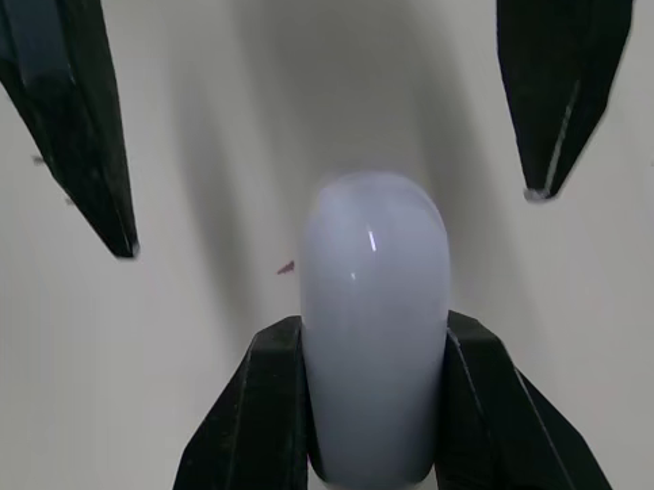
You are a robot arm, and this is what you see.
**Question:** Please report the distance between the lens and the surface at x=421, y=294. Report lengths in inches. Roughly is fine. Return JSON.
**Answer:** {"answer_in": 3}

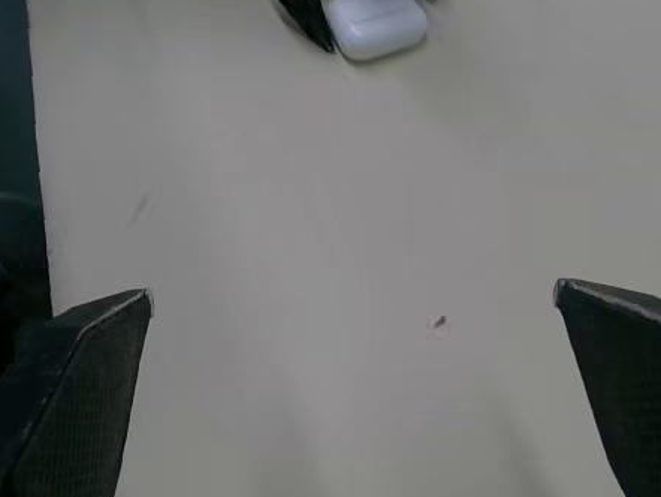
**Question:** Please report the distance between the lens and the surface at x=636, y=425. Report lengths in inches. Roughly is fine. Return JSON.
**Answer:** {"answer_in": 3}

